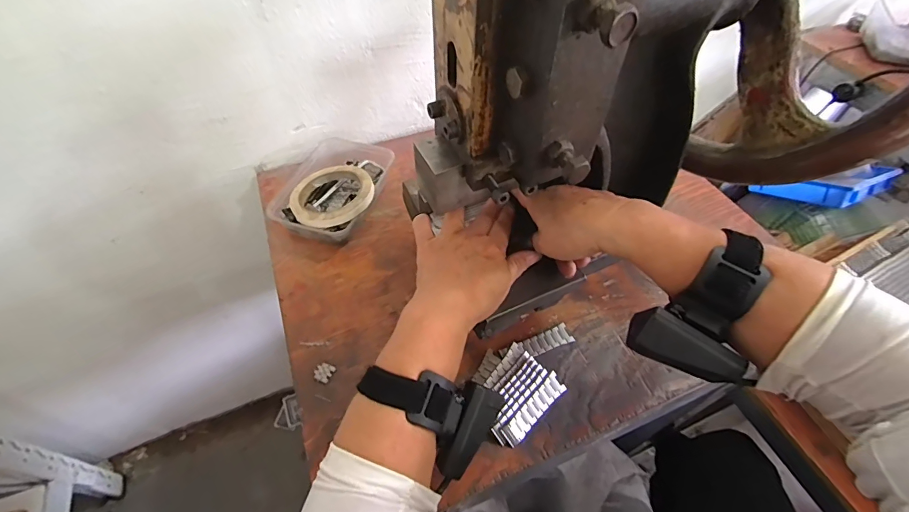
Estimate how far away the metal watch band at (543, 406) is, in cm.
39.0
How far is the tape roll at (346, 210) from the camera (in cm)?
51.6
